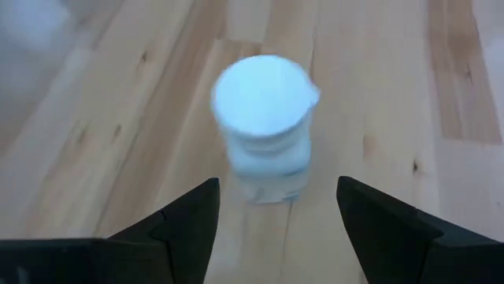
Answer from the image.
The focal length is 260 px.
Alignment to the white bottle at pixel x=264, y=125, two components please: lateral and vertical. Answer in a sentence. You point straight at the white bottle at pixel x=264, y=125 after moving 0.007 m to the left and 0.031 m up.
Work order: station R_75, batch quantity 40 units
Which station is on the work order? Station R_75
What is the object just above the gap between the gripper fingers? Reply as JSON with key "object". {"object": "small white bottle with a wide cap"}
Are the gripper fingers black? Yes, they're black.
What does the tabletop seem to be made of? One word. Wood
